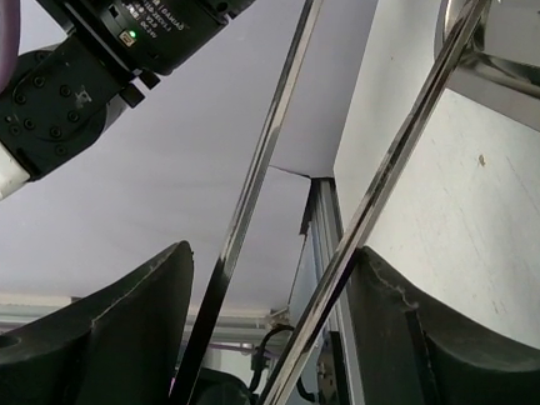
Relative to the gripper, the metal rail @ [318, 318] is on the right.
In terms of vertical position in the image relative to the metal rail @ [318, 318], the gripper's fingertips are further up.
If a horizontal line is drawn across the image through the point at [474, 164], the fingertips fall below it.
